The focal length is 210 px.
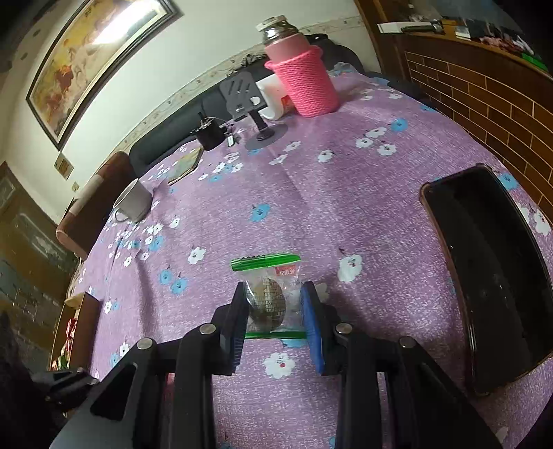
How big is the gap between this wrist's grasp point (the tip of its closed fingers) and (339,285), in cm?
4.2

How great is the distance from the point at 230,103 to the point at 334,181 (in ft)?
0.790

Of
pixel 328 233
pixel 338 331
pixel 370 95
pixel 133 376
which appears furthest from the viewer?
pixel 370 95

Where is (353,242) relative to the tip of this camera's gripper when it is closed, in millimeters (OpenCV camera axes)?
(57, -29, 21)

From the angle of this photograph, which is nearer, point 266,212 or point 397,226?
point 397,226

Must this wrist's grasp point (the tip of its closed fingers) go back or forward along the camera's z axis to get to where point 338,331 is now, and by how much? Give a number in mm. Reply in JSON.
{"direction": "back", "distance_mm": 53}

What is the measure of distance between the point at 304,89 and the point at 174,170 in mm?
351

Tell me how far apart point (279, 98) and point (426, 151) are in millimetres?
262

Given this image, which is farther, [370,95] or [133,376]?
[370,95]

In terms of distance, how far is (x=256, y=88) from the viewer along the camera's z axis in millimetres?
288

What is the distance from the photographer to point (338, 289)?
0.134 m

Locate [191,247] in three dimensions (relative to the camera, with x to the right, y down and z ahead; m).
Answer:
(-0.100, 0.018, 0.239)

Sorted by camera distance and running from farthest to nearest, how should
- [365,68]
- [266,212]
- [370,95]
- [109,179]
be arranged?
[109,179] → [365,68] → [370,95] → [266,212]

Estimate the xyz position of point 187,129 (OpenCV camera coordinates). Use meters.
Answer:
(-0.623, -0.725, 1.275)

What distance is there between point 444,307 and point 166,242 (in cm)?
31.2

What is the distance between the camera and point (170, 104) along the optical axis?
1323mm

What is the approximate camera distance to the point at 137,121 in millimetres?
1364

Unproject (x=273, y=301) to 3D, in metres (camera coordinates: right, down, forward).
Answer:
(-0.001, 0.038, 0.111)

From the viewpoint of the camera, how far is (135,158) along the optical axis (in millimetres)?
1389

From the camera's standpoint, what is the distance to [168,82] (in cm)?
117.6

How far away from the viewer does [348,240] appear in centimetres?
15.3

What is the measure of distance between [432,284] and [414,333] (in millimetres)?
33

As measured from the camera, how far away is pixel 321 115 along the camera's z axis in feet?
0.993

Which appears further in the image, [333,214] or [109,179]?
[109,179]

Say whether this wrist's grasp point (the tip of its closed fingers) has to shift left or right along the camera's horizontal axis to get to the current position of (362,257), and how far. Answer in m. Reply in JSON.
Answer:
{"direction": "right", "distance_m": 0.059}

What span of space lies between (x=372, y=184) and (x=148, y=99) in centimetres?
186.8

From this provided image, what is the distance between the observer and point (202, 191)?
316 millimetres
